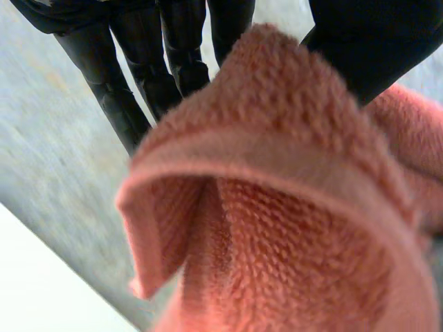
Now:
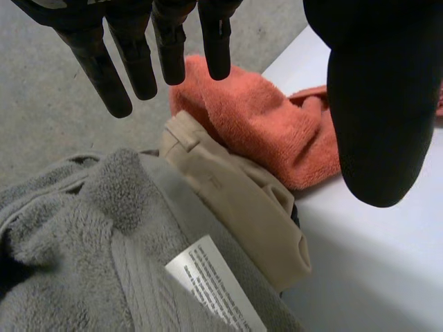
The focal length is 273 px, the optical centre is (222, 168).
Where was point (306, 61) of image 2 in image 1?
out of view
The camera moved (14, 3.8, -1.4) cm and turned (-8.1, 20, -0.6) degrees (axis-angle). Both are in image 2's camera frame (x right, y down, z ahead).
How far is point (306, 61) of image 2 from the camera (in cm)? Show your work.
In image 1: out of view, so can't triangulate
Estimated depth ≈ 51.0 cm
